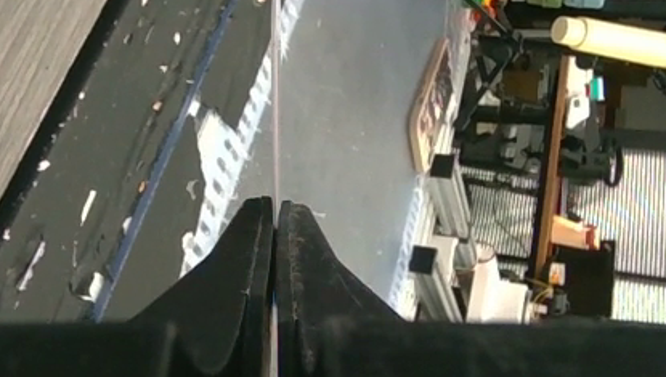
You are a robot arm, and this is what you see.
Determine whether the spot at (609, 366) is positioned at a distance of less than 1 cm from the camera.
[A] No [B] Yes
Answer:
[A]
how far is the spot at (74, 238) from the spot at (498, 207) in real life
[A] 326.5 cm [B] 125.5 cm [C] 202.4 cm [D] 77.8 cm
Answer:
[A]
What distance is the spot at (498, 207) from the camera at?
[A] 159.4 cm [B] 726.5 cm [C] 1550.9 cm [D] 340.3 cm
Answer:
[D]
From where the camera stands, is the spot at (74, 238) or the spot at (647, 129) closer?
[A] the spot at (647, 129) [B] the spot at (74, 238)
Answer:
[B]
closer one? the spot at (315, 291) / the spot at (592, 252)
[A] the spot at (592, 252) [B] the spot at (315, 291)
Answer:
[B]
From the camera, how far is the spot at (366, 254)?
[A] 60.1 cm [B] 41.2 cm
Answer:
[A]
